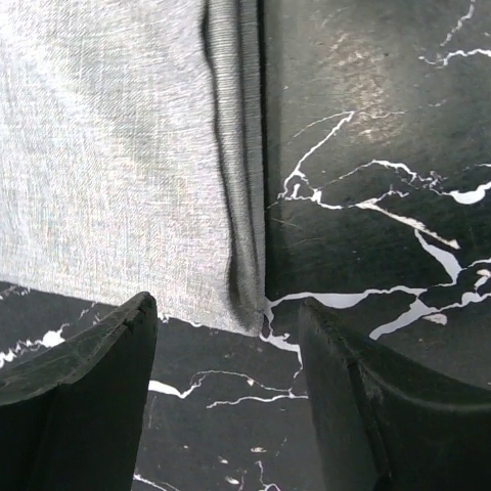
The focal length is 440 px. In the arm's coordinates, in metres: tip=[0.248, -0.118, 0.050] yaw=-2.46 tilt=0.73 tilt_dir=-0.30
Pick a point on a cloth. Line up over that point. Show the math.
Cloth: at (77, 104)
Where the gripper would land: (256, 278)
Gap right in the image ≈ -0.092 m
Gap up in the image ≈ 0.066 m
Image right, in the arm's axes = (cos(yaw), sin(yaw)) = (cos(-2.46), sin(-2.46)) = (-0.777, -0.630)
Image up, in the arm's axes = (-sin(yaw), cos(yaw)) = (0.630, -0.777)
Move = gap right × image right + gap up × image up = -0.092 × (-0.777, -0.630) + 0.066 × (0.630, -0.777) = (0.113, 0.007) m
New position = tip + move = (0.248, -0.118) + (0.113, 0.007) = (0.361, -0.111) m
Distance to move = √(0.113² + 0.007²) = 0.113 m
Lined up before the move (within 0.02 m)? 0.113 ≥ 0.02, so no
